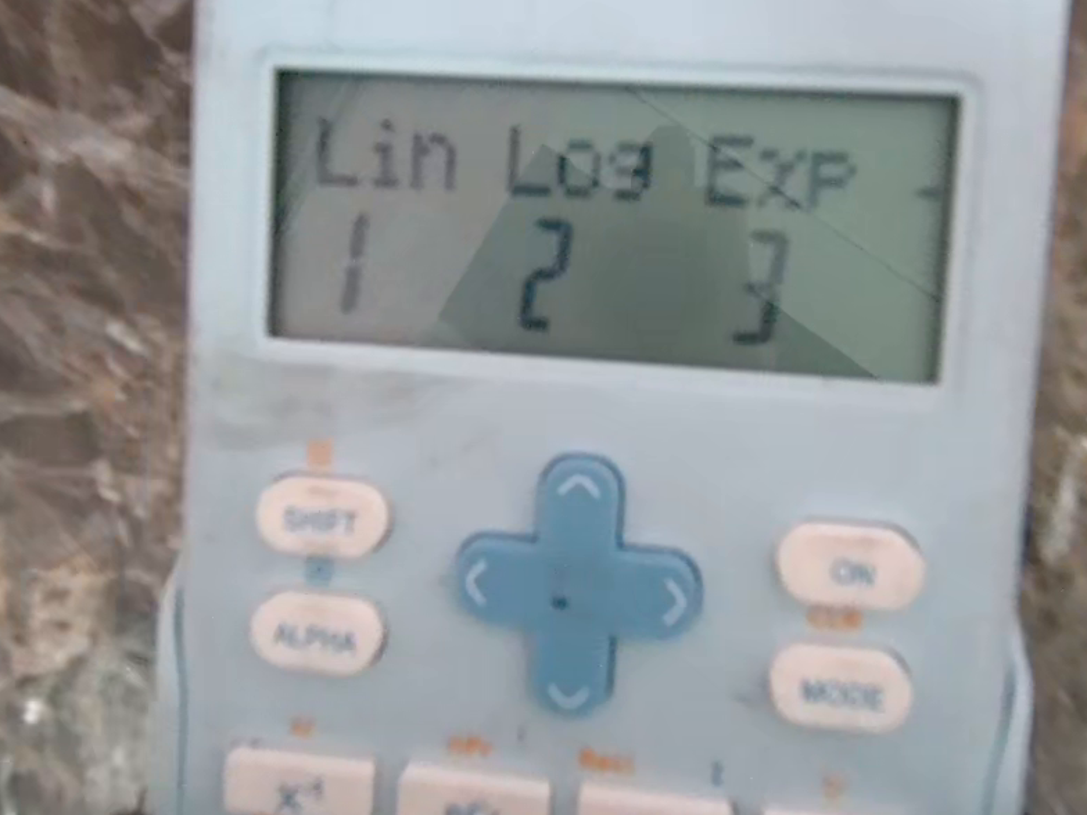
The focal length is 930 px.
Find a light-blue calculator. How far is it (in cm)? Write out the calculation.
Position in the image: (596, 656)
Edges: (185, 501), (1023, 545)
Span in the image = √((1023 − 185)² + (545 − 501)²) = 839 px
True span ≈ 7.1 cm
Depth = focal length × true span / span in the image = 930 × 7.1 / 839 = 7.9 cm
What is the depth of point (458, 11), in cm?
7.7
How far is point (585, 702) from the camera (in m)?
0.08
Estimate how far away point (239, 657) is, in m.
0.08
